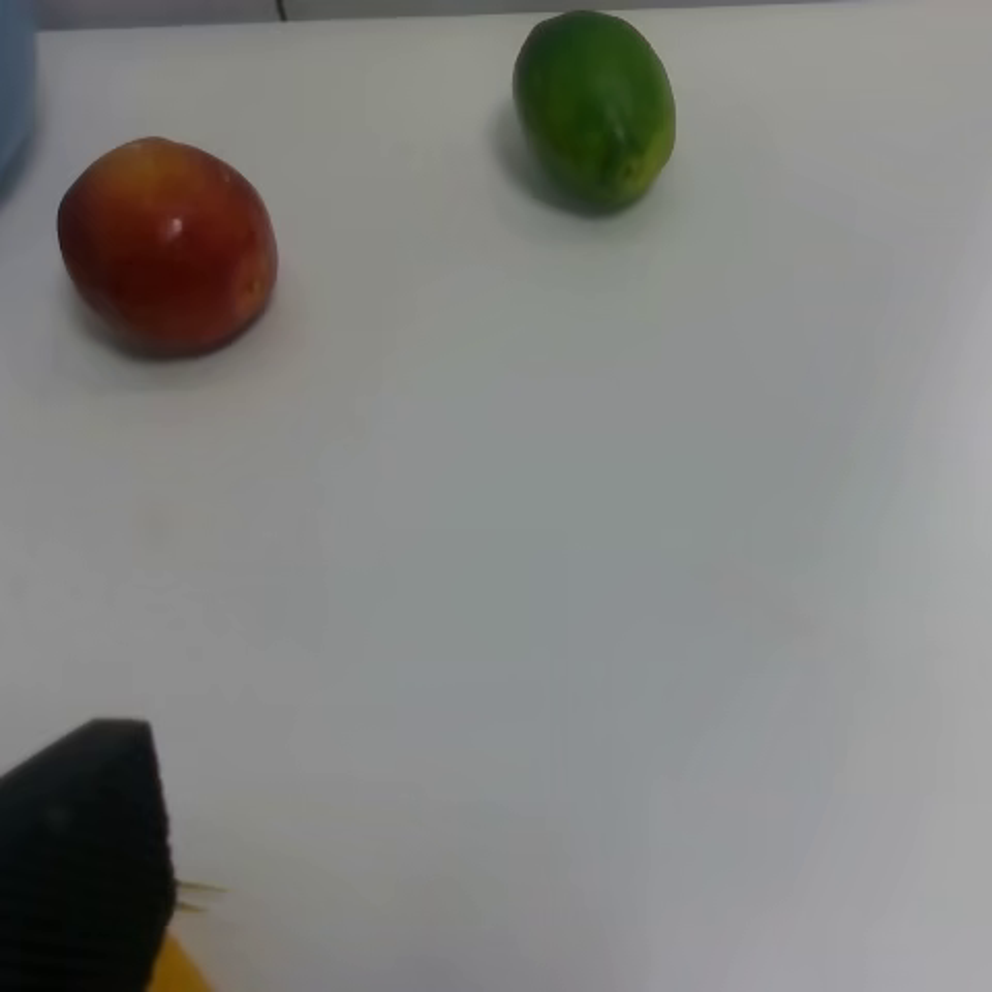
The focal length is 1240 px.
Q1. Within 20 mm, is the end effector aimed at the lime? (yes/no)
A1. No

Q2. What forward advance puts the fingertips level with the lime? A rough figure will do.
A2. 404 mm or so.

